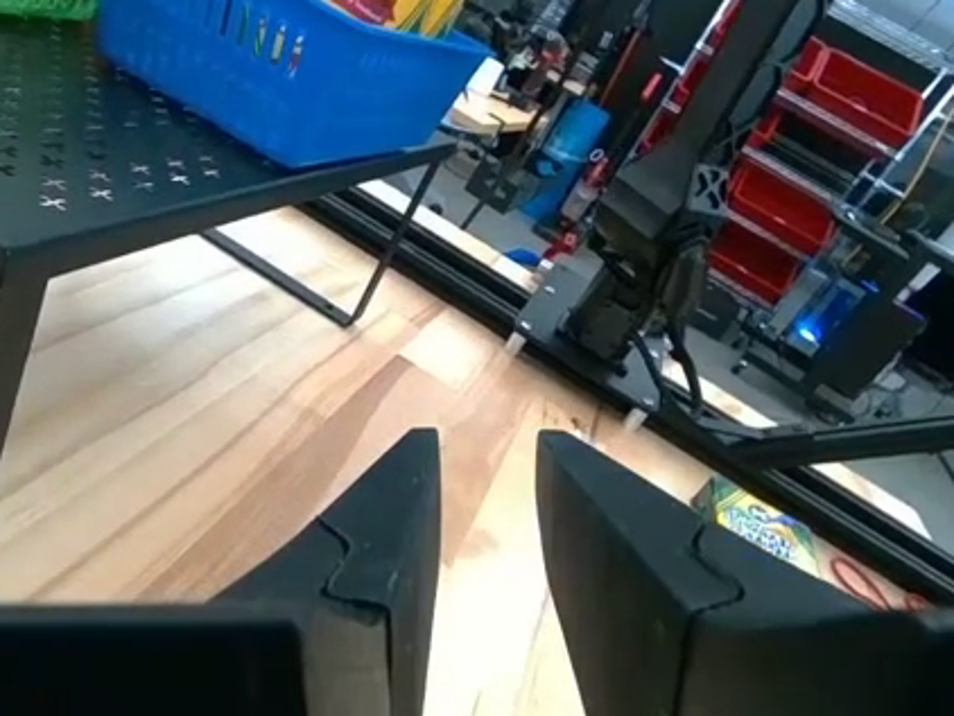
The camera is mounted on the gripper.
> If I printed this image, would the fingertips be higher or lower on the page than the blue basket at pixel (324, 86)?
lower
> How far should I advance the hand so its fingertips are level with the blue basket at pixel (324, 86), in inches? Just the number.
6.1
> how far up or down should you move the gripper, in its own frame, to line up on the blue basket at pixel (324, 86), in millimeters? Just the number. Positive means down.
-52
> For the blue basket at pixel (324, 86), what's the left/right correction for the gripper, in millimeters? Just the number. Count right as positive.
-43
